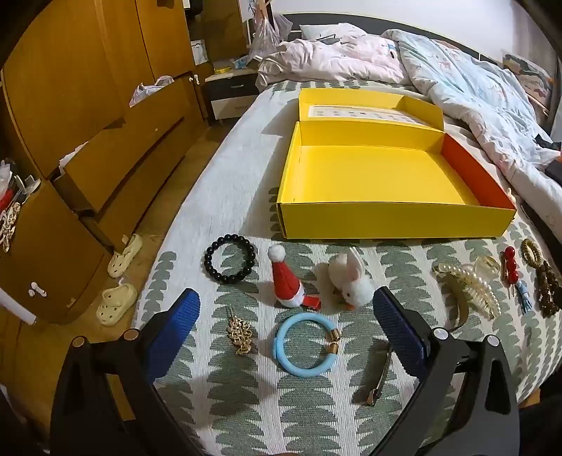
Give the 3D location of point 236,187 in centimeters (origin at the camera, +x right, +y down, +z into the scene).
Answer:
(-7.4, -6.7, 34.5)

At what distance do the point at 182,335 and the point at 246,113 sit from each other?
2.360 ft

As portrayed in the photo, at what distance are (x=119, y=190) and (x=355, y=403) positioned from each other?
0.97 meters

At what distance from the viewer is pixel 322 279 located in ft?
0.76

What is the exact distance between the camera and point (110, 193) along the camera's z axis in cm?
61.3

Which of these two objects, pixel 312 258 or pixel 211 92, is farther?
pixel 211 92

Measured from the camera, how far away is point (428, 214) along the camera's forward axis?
20.3cm

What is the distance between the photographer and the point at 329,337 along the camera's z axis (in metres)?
0.19

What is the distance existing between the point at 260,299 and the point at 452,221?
24.3cm

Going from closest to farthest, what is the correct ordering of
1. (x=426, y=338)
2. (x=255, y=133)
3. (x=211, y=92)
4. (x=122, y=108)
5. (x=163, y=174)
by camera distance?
(x=426, y=338), (x=255, y=133), (x=122, y=108), (x=163, y=174), (x=211, y=92)

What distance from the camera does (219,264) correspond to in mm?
255

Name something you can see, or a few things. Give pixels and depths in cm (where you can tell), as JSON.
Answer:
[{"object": "Santa hat clip", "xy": [286, 278], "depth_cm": 19.0}, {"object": "open yellow box", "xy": [372, 175], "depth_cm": 32.7}, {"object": "black bead bracelet", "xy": [229, 263]}, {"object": "light blue bangle", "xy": [305, 345]}]

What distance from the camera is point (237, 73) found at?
124.9 cm

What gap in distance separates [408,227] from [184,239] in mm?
306

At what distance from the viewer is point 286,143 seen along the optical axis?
41.1 cm

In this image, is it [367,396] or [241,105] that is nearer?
[367,396]

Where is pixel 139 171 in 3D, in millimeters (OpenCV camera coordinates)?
(-643, -258, 799)

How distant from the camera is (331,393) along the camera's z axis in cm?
14.5
